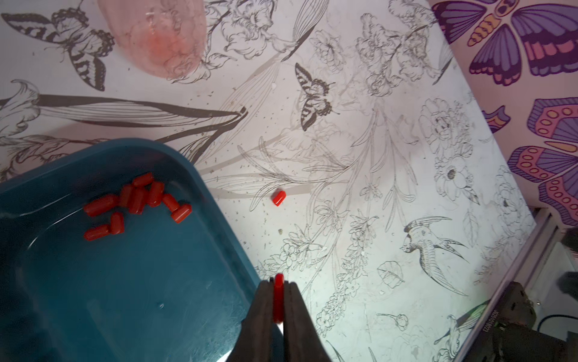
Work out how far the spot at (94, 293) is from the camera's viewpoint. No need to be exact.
Looks like 17 cm.
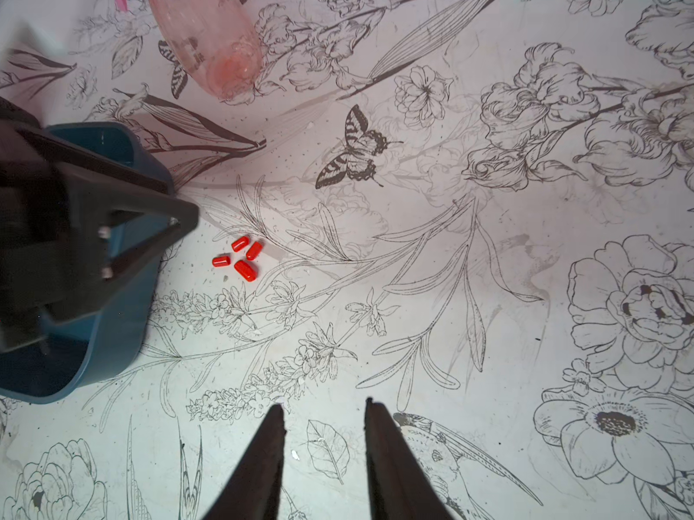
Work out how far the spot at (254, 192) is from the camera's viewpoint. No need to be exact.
Looks like 30 cm.
